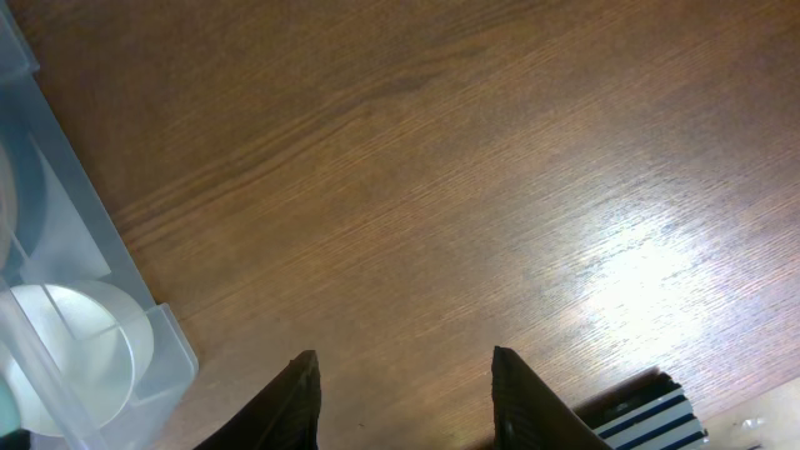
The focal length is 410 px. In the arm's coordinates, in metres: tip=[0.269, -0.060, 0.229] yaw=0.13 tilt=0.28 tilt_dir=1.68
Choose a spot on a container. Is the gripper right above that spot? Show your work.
Container: at (98, 361)
Where the gripper would land: (395, 223)
Gap right in the image ≈ -0.227 m
Gap up in the image ≈ -0.102 m
Image right, in the arm's axes = (cos(yaw), sin(yaw)) = (cos(0.13), sin(0.13)) = (0.992, 0.130)
Image up, in the arm's axes = (-sin(yaw), cos(yaw)) = (-0.130, 0.992)
Move = gap right · image right + gap up · image up = -0.227 · (0.992, 0.130) + (-0.102) · (-0.130, 0.992) = (-0.212, -0.131) m
New position = tip + move = (0.269, -0.060) + (-0.212, -0.131) = (0.057, -0.191) m
Distance to move = √((-0.212)² + (-0.131)²) = 0.249 m
Lined up (within 0.02 m)? 0.249 ≥ 0.02, so no
